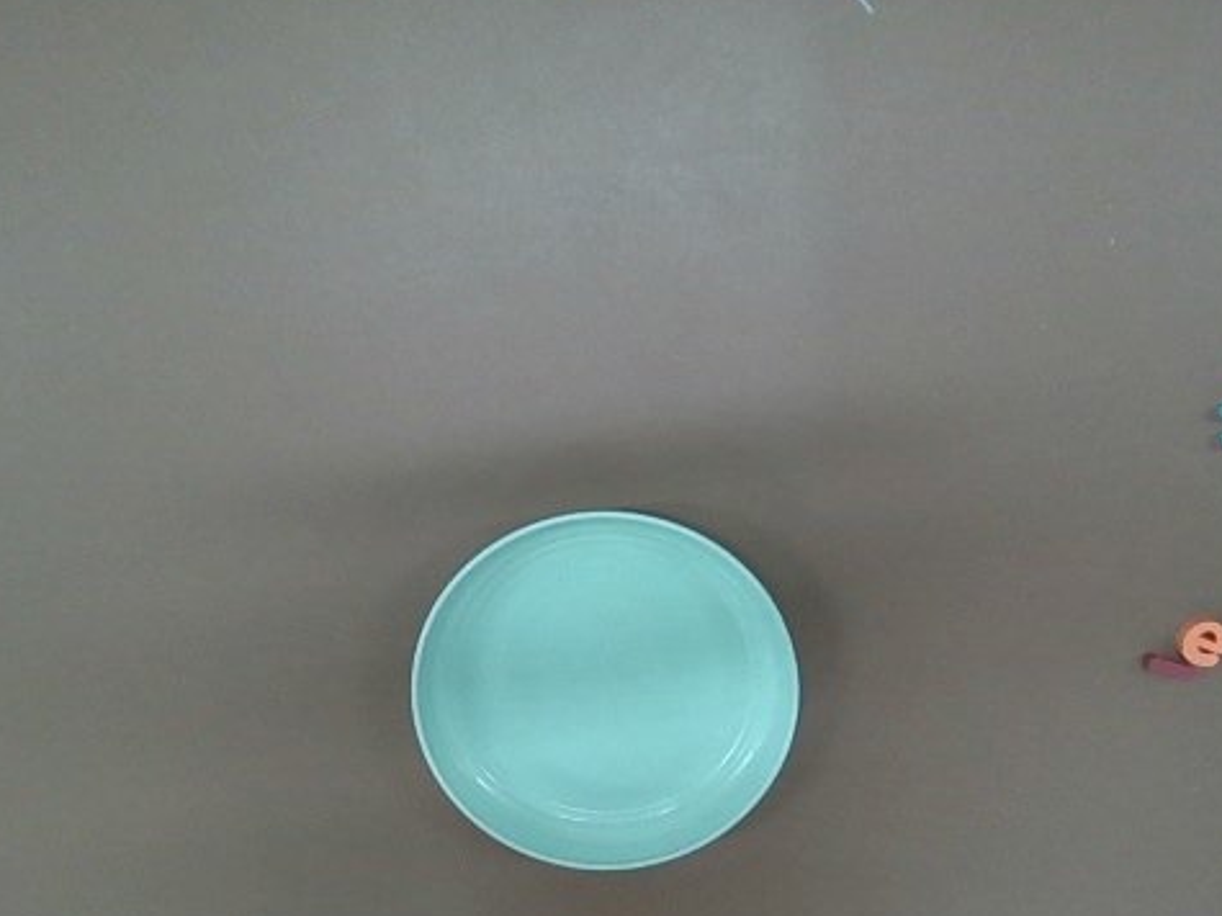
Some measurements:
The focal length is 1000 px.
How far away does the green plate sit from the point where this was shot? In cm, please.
~52.5 cm

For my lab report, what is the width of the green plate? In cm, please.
~19.7 cm

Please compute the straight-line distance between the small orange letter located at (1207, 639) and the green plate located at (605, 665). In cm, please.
~32.4 cm

